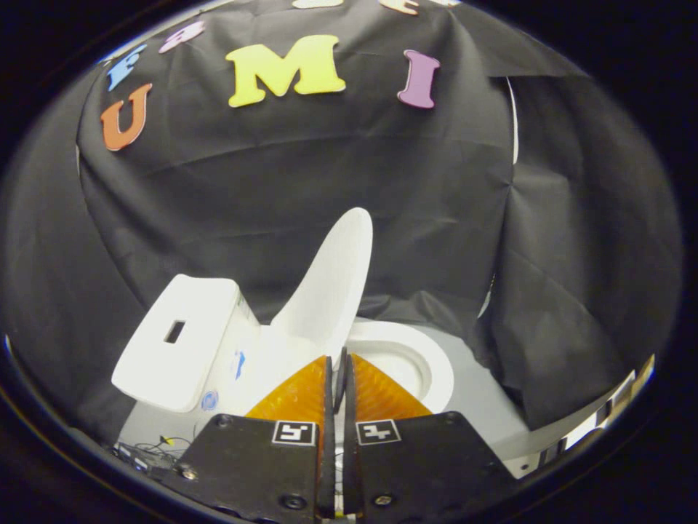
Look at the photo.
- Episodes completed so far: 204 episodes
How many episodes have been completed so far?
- 204 episodes
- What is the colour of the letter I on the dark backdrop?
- Purple
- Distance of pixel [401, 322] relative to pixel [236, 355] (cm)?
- ~90.2 cm.
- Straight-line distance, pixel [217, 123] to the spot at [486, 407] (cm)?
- ~166.9 cm.
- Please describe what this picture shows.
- A gripper with orange fingers is positioned before a white toilet with its lid raised, against a black fabric backdrop decorated with colourful letters.
